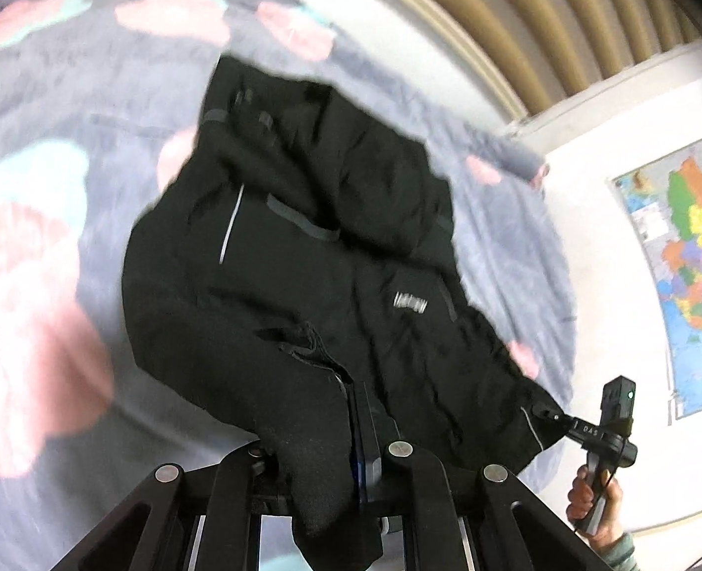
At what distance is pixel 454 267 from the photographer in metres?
0.55

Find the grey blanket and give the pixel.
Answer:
(42,278)

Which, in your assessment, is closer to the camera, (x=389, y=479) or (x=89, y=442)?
(x=389, y=479)

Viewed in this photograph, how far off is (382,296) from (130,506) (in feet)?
1.21

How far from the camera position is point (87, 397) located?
14.6 cm

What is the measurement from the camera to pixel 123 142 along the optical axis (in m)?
0.23

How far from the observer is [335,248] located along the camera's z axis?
37.0 centimetres

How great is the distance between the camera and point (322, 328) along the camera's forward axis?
311 mm

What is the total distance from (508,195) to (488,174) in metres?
0.09

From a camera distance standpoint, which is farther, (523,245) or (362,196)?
(523,245)

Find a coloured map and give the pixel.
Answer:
(687, 268)

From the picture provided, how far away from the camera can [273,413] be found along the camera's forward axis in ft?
0.29

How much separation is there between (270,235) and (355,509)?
0.28 metres

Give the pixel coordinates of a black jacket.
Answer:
(320,278)

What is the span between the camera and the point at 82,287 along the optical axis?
0.564 feet

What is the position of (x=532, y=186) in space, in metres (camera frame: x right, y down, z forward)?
(0.648, -0.361, 0.919)

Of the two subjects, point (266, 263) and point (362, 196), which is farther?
point (362, 196)

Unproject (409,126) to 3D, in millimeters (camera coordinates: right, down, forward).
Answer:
(161, -429, 737)

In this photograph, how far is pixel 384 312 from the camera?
1.282 feet

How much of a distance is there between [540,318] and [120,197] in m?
0.91
